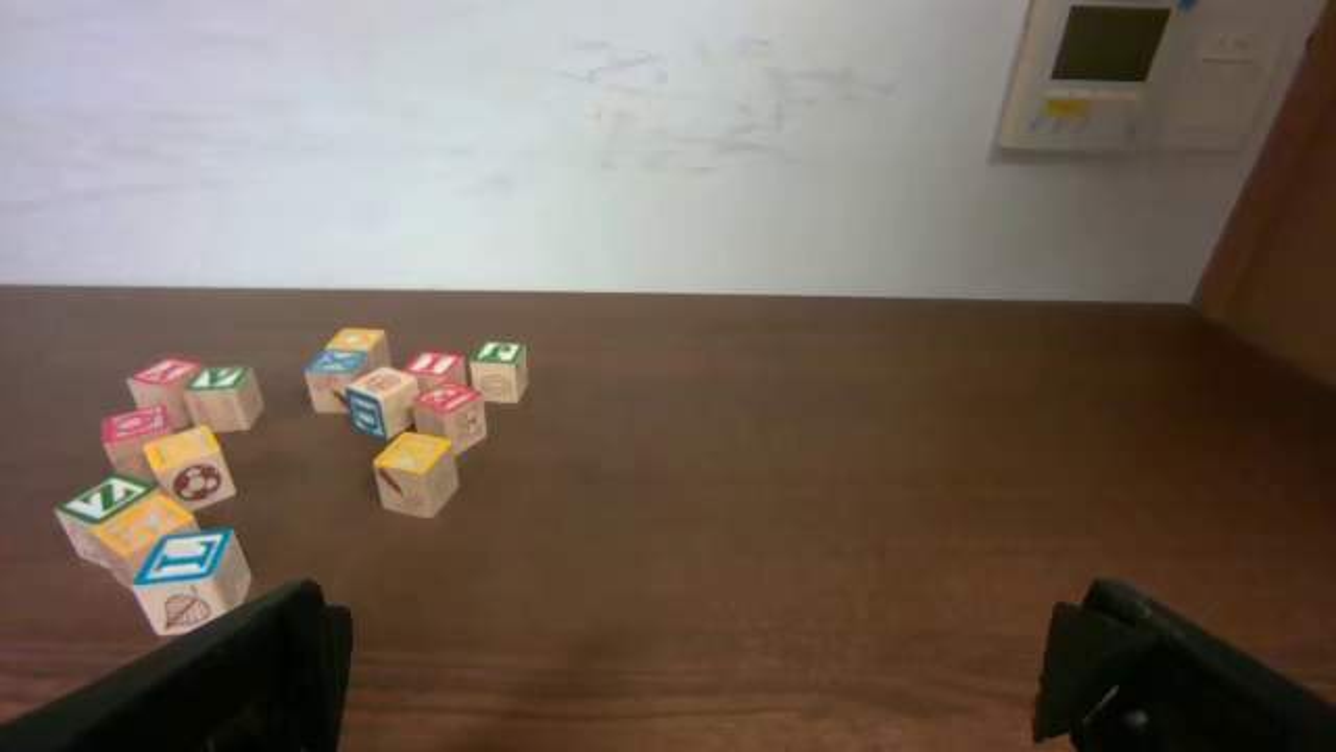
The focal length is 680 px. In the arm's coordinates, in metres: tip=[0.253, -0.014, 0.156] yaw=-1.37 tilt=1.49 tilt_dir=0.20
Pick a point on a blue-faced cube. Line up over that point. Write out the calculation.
Blue-faced cube: pixel (193, 583)
Spot straight below the gripper: below the picture
Gap right in the picture: about -0.192 m
Gap up in the picture: about 0.133 m
Picture right, in the arm's axes = (cos(yaw), sin(yaw)) = (cos(-1.37), sin(-1.37)) = (0.199, -0.980)
Picture up, in the arm's axes = (-sin(yaw), cos(yaw)) = (0.980, 0.199)
Move = gap right * picture right + gap up * picture up = -0.192 * (0.199, -0.980) + 0.133 * (0.980, 0.199) = (0.092, 0.215) m
New position = tip + move = (0.253, -0.014) + (0.092, 0.215) = (0.345, 0.201) m
Length of the move = sqrt(0.092^2 + 0.215^2) = 0.234 m
Lined up already (within 0.02 m)? 0.234 >= 0.02, so no
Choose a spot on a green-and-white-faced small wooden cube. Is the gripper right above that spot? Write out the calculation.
Green-and-white-faced small wooden cube: pixel (497, 364)
Spot straight below the gripper: below the picture
Gap right in the picture: about -0.107 m
Gap up in the picture: about 0.326 m
Picture right, in the arm's axes = (cos(yaw), sin(yaw)) = (cos(-1.37), sin(-1.37)) = (0.199, -0.980)
Picture up, in the arm's axes = (-sin(yaw), cos(yaw)) = (0.980, 0.199)
Move = gap right * picture right + gap up * picture up = -0.107 * (0.199, -0.980) + 0.326 * (0.980, 0.199) = (0.298, 0.170) m
New position = tip + move = (0.253, -0.014) + (0.298, 0.170) = (0.551, 0.156) m
Length of the move = sqrt(0.298^2 + 0.170^2) = 0.343 m
Lined up (within 0.02 m)? 0.343 >= 0.02, so no
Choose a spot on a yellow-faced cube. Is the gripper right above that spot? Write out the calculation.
Yellow-faced cube: pixel (414, 462)
Spot straight below the gripper: below the picture
Gap right in the picture: about -0.126 m
Gap up in the picture: about 0.217 m
Picture right, in the arm's axes = (cos(yaw), sin(yaw)) = (cos(-1.37), sin(-1.37)) = (0.199, -0.980)
Picture up, in the arm's axes = (-sin(yaw), cos(yaw)) = (0.980, 0.199)
Move = gap right * picture right + gap up * picture up = -0.126 * (0.199, -0.980) + 0.217 * (0.980, 0.199) = (0.188, 0.167) m
New position = tip + move = (0.253, -0.014) + (0.188, 0.167) = (0.441, 0.153) m
Length of the move = sqrt(0.188^2 + 0.167^2) = 0.251 m
Lined up (within 0.02 m)? 0.251 >= 0.02, so no
